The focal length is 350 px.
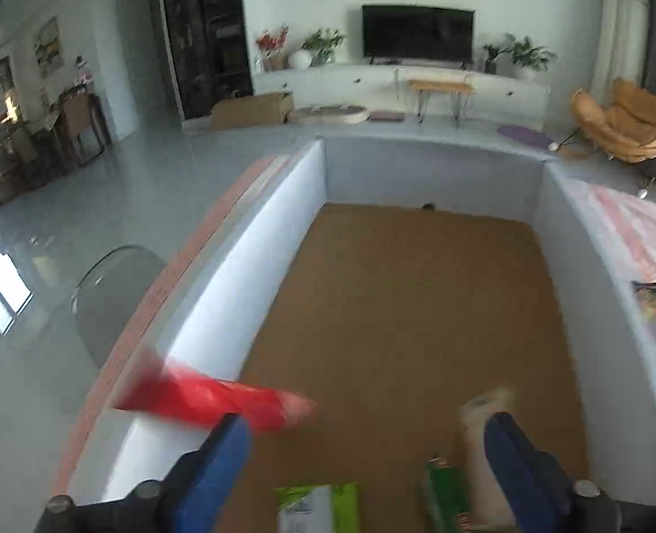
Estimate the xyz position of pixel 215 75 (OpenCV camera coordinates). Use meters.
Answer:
(-1.018, -1.722, 2.689)

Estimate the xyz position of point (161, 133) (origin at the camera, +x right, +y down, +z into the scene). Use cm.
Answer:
(-169.2, -139.8, 310.9)

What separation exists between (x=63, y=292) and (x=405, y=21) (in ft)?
9.365

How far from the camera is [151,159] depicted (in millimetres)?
2538

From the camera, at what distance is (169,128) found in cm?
319.6

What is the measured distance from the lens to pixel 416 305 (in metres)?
0.323

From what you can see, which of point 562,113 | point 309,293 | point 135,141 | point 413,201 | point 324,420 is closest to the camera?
point 324,420

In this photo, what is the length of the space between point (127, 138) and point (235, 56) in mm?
1655

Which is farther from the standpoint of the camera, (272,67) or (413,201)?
(272,67)

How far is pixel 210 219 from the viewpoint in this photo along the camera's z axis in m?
0.490

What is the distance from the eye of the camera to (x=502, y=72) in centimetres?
220.9

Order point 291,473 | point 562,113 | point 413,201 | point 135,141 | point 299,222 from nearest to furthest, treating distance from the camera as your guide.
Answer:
point 291,473, point 299,222, point 413,201, point 562,113, point 135,141

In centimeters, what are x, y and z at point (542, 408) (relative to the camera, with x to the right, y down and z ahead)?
(17.0, 10.9, 22.4)

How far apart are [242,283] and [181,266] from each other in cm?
16.5

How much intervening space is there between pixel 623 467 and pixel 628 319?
9.8 centimetres

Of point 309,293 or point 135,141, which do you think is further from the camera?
point 135,141

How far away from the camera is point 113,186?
229.2 cm

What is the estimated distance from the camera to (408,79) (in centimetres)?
236.9

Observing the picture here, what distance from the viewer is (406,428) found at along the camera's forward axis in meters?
0.230

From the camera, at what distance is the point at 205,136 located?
2.697 m

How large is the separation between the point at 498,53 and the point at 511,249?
103.95 inches

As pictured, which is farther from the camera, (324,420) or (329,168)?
(329,168)

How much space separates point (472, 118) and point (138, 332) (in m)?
2.745
